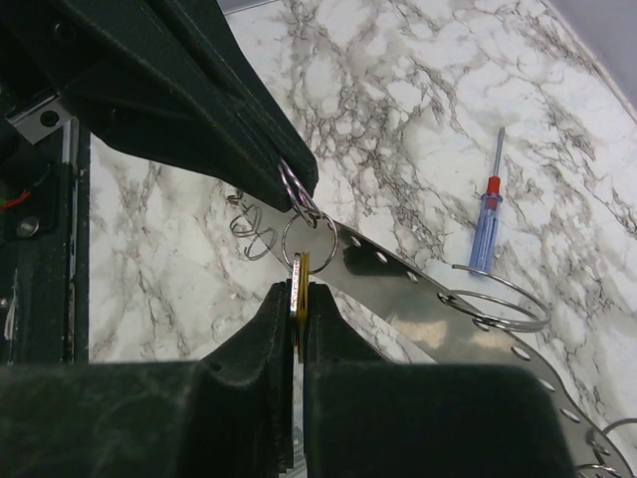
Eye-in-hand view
Let me know the depth of the spot at pixel (448, 181).
=> approximately 47.4 cm
Measure how much further back the spot at pixel (621, 215) is relative to the spot at pixel (221, 90).
=> approximately 32.5 cm
Determine the distance from the spot at pixel (313, 27) to the spot at pixel (448, 181).
=> approximately 34.0 cm
Find the distance between the spot at pixel (9, 328) and the camera.
=> approximately 46.1 cm
How far back from the lens is the spot at pixel (62, 334)?
=> approximately 45.6 cm
How far does the camera sit from the spot at pixel (313, 27)?
=> approximately 60.8 cm
Quick one: depth of the spot at pixel (300, 206)?
=> approximately 12.3 cm
Taking depth into account, what's the distance between the spot at pixel (300, 206) and the spot at pixel (62, 334)?
=> approximately 46.4 cm
